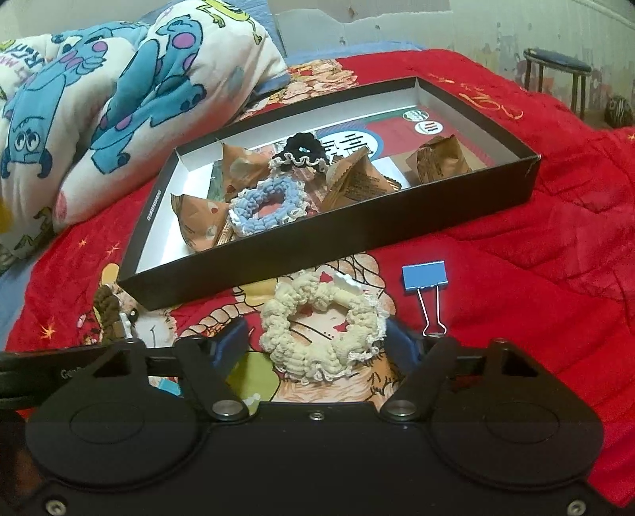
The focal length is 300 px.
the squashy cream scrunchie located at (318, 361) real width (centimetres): 6.0
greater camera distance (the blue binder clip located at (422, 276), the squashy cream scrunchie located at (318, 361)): blue binder clip
